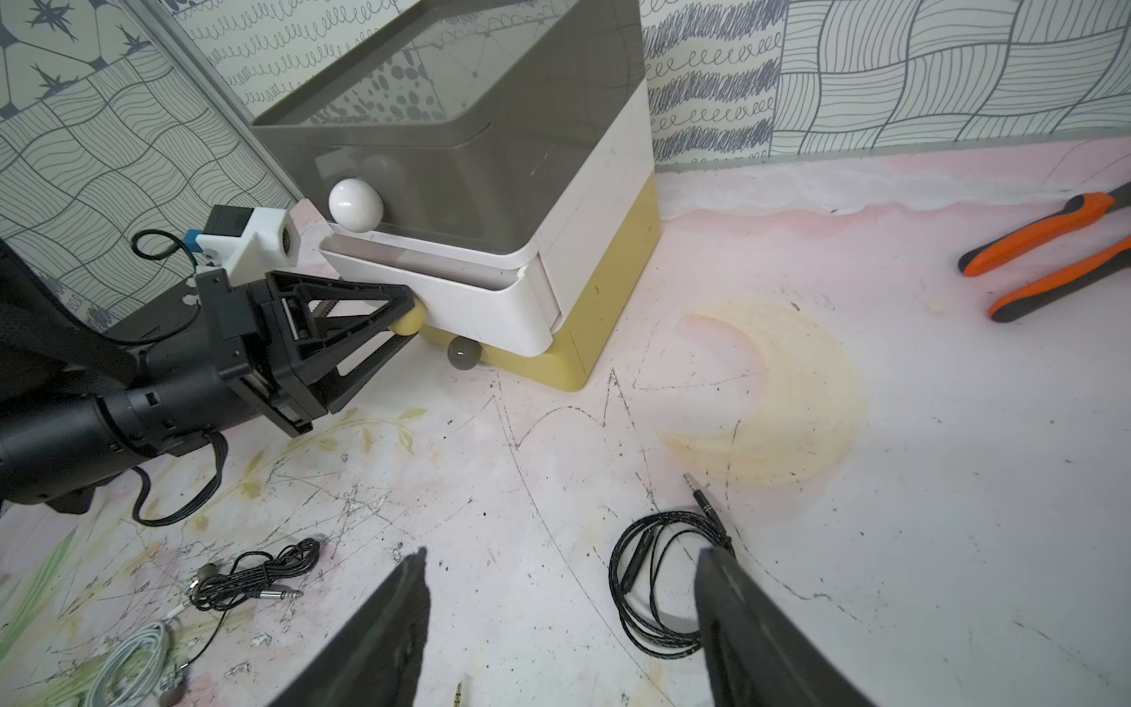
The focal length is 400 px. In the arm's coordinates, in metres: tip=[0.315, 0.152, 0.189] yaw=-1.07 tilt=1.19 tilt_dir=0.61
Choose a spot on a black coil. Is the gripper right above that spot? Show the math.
Black coil: at (617, 581)
Where the gripper would land: (640, 651)
Error right in the picture ≈ -0.010 m
Error up in the picture ≈ 0.033 m
Picture right, in the arm's axes = (cos(yaw), sin(yaw)) = (cos(-1.07), sin(-1.07)) = (0.480, -0.877)
Picture up, in the arm's axes = (-sin(yaw), cos(yaw)) = (0.877, 0.480)
Move = error right × picture right + error up × picture up = -0.010 × (0.480, -0.877) + 0.033 × (0.877, 0.480) = (0.024, 0.025) m
Goal = tip + move = (0.315, 0.152) + (0.024, 0.025) = (0.339, 0.177) m
Length of the move = √(0.024² + 0.025²) = 0.035 m
Lined up (within 0.02 m)? 0.035 ≥ 0.02, so no
